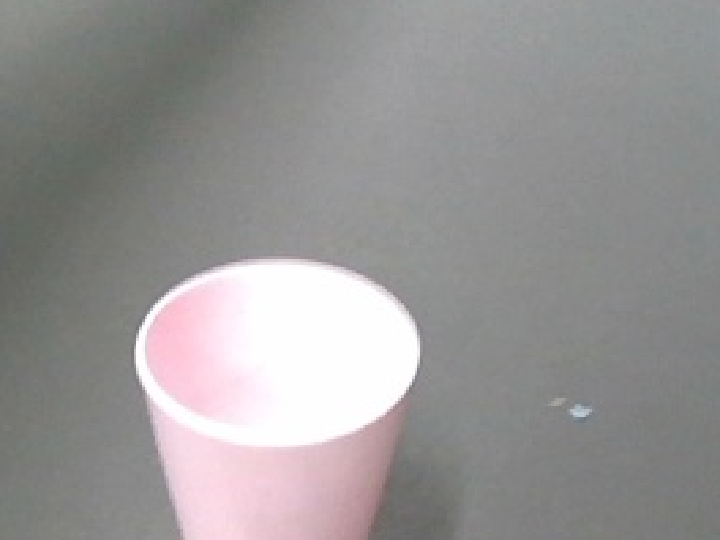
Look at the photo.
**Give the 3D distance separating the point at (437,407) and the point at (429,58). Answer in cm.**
30.9 cm.

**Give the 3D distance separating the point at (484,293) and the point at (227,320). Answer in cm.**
16.7 cm.

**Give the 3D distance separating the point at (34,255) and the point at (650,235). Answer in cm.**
27.9 cm.

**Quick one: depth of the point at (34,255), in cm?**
45.6 cm.

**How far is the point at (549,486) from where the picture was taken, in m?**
0.361 m.

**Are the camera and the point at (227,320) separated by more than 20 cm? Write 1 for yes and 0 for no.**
1

